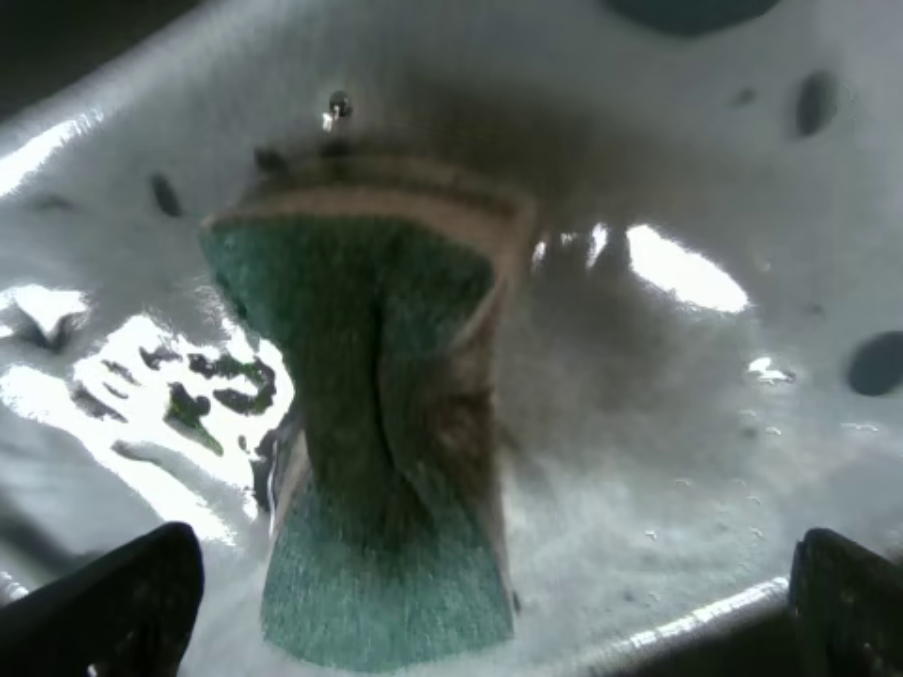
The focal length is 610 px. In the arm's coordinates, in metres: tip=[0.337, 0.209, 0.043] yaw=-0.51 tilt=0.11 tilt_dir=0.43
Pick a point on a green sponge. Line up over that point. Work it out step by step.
Green sponge: at (367, 260)
Going straight down, the gripper lands at: (482, 433)
Offset right in the picture ≈ -0.019 m
Offset up in the picture ≈ 0.043 m
Picture right, in the arm's axes = (cos(yaw), sin(yaw)) = (cos(-0.51), sin(-0.51)) = (0.873, -0.488)
Picture up, in the arm's axes = (-sin(yaw), cos(yaw)) = (0.488, 0.873)
Move = offset right × picture right + offset up × picture up = -0.019 × (0.873, -0.488) + 0.043 × (0.488, 0.873) = (0.004, 0.047) m
Target = tip + move = (0.337, 0.209) + (0.004, 0.047) = (0.341, 0.256) m
Length of the move = √(0.004² + 0.047²) = 0.047 m
Lined up before moving (within 0.02 m)? 0.047 ≥ 0.02, so no
